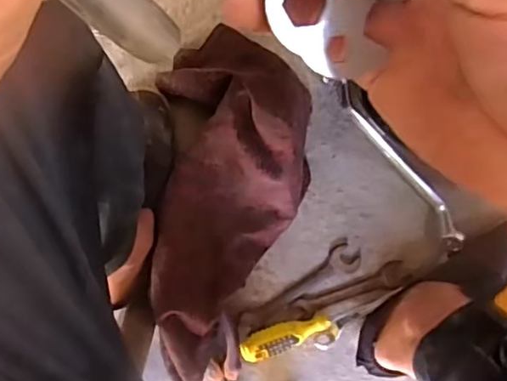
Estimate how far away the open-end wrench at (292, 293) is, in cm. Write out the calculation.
Opposite edges: (240, 338), (358, 247)
Actual span across the line of sight ≈ 18.0 cm
Span in the image = √((358 − 240)² + (338 − 247)²) = 149 px
Focal length ≈ 580 px
Distance = focal length × actual span / span in the image = 580 × 18.0 / 149 = 70.1 cm
